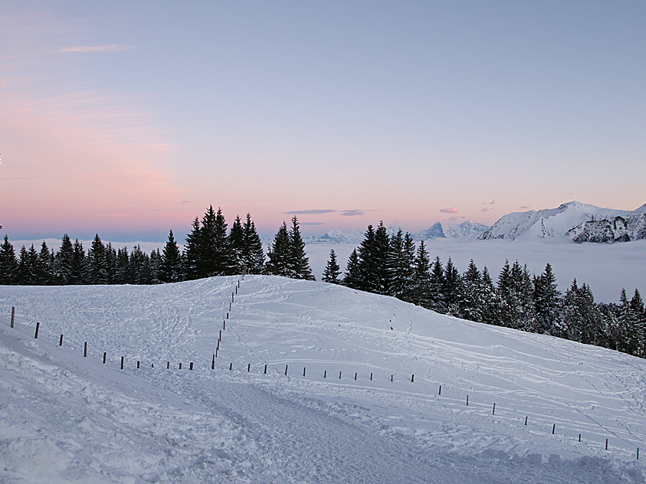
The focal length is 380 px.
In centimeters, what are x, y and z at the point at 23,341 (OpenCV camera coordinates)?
(-1346, 450, 1688)

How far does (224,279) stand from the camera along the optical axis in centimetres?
5156

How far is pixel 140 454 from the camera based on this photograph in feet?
33.6

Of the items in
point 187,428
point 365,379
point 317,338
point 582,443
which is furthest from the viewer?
point 317,338

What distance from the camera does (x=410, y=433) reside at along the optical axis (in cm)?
1755

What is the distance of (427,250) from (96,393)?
6130cm

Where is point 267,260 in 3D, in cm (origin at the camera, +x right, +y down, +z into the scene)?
(-1025, 349, 6960)

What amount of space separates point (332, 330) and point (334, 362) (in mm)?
7159

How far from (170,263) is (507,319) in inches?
2418

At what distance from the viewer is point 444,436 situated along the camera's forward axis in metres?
17.7

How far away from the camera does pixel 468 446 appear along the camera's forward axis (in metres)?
16.7

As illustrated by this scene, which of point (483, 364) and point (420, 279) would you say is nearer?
point (483, 364)

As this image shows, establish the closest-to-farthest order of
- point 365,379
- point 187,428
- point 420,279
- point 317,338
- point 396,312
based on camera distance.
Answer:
point 187,428
point 365,379
point 317,338
point 396,312
point 420,279

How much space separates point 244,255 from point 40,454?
192ft

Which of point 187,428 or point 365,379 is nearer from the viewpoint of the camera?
point 187,428

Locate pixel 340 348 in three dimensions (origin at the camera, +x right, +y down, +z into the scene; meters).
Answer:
(1.65, 10.12, 36.41)

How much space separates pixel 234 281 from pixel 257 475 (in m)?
40.5

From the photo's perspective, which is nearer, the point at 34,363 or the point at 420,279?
the point at 34,363

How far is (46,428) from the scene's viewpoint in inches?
363

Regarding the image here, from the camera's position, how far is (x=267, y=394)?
2135cm

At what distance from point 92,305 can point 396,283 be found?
4246 centimetres

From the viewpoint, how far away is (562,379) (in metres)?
39.0

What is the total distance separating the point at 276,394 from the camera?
21.9m
